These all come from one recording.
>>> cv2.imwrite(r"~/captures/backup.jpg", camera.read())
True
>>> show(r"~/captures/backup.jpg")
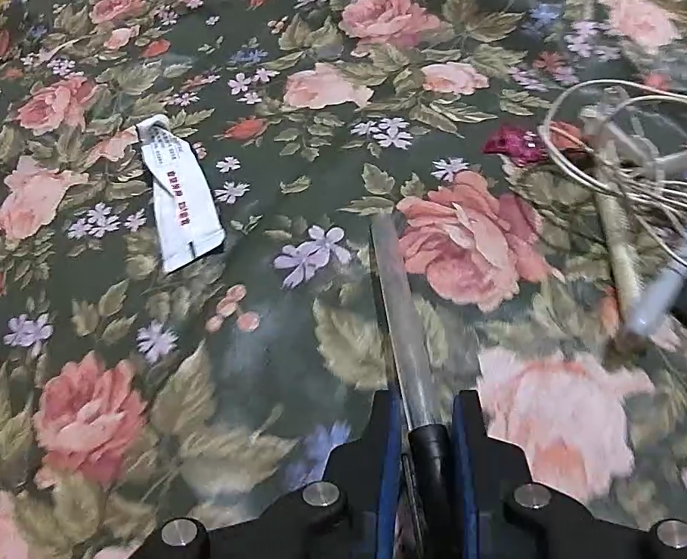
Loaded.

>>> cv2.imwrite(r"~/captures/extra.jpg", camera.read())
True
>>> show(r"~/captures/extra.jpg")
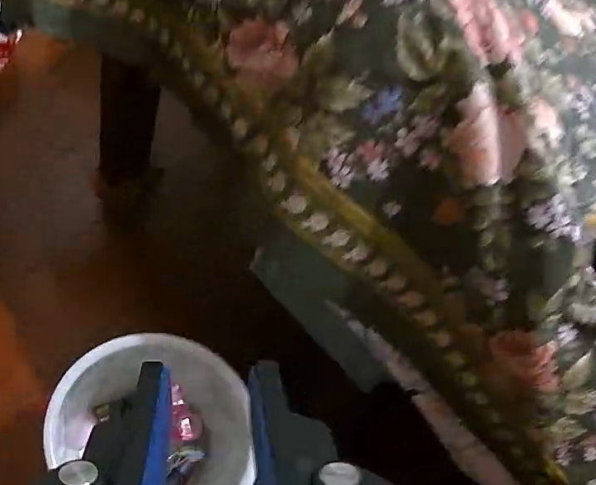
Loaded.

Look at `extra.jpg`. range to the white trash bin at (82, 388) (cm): 40
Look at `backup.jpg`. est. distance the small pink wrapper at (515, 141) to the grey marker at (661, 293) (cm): 10
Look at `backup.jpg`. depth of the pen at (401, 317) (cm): 14
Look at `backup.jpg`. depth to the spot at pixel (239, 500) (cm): 12
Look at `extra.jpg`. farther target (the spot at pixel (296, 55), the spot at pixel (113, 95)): spot at pixel (113, 95)
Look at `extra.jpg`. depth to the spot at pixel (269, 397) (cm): 10
